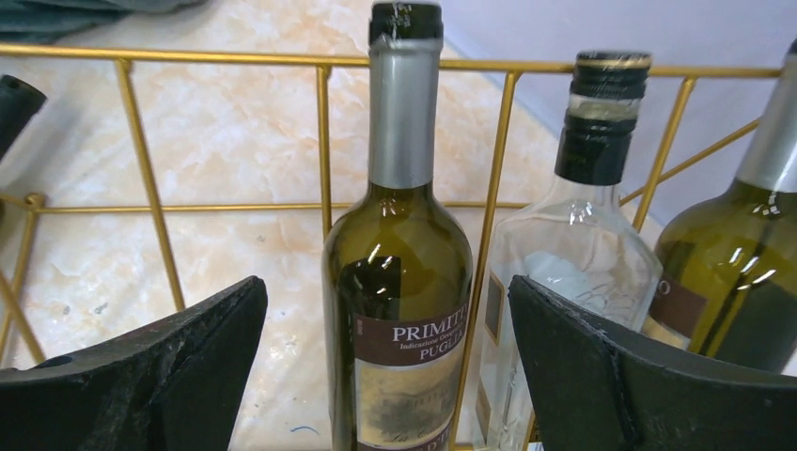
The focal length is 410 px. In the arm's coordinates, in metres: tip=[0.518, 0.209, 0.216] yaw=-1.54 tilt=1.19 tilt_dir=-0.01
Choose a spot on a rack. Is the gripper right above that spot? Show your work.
Rack: at (123, 56)
Spot straight below the gripper: (383, 294)
Offset right in the picture ~ -0.113 m
Offset up in the picture ~ 0.095 m
Picture right, in the arm's axes = (cos(yaw), sin(yaw)) = (cos(-1.54), sin(-1.54)) = (0.031, -1.000)
Picture up, in the arm's axes = (-sin(yaw), cos(yaw)) = (1.000, 0.031)
Move = offset right * picture right + offset up * picture up = -0.113 * (0.031, -1.000) + 0.095 * (1.000, 0.031) = (0.091, 0.116) m
Goal = tip + move = (0.518, 0.209) + (0.091, 0.116) = (0.609, 0.325) m
Distance to move = sqrt(0.091**2 + 0.116**2) = 0.147 m
Lined up (within 0.02 m)? 0.147 >= 0.02, so no
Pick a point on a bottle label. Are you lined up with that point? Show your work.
Bottle label: at (408, 351)
Spot straight below the gripper: (383, 294)
Offset right in the picture ~ 0.012 m
Offset up in the picture ~ -0.023 m
Picture right, in the arm's axes = (cos(yaw), sin(yaw)) = (cos(-1.54), sin(-1.54)) = (0.031, -1.000)
Picture up, in the arm's axes = (-sin(yaw), cos(yaw)) = (1.000, 0.031)
Move = offset right * picture right + offset up * picture up = 0.012 * (0.031, -1.000) + (-0.023) * (1.000, 0.031) = (-0.023, -0.013) m
Goal = tip + move = (0.518, 0.209) + (-0.023, -0.013) = (0.495, 0.196) m
Distance to move = sqrt((-0.023)**2 + (-0.013)**2) = 0.026 m
Lined up (within 0.02 m)? 0.026 >= 0.02, so no
